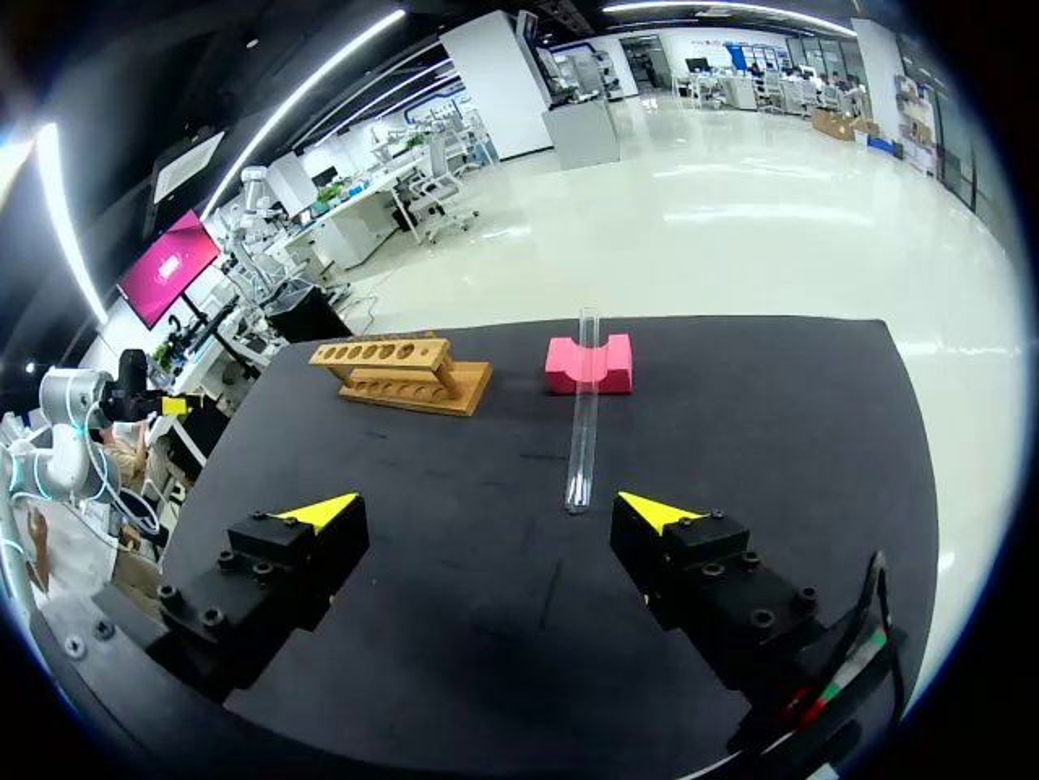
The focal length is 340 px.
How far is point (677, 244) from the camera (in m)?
1.772
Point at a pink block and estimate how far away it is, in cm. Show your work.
Position in the image: (611, 361)
Edges: (546, 365), (632, 363)
Span in the image = sqrt((632 - 546)**2 + (365 - 363)**2) = 86 px
Actual span ~ 8.1 cm
Depth = focal length * actual span / span in the image = 340 * 8.1 / 86 = 32.0 cm
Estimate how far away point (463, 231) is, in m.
2.985
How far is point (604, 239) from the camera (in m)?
2.062
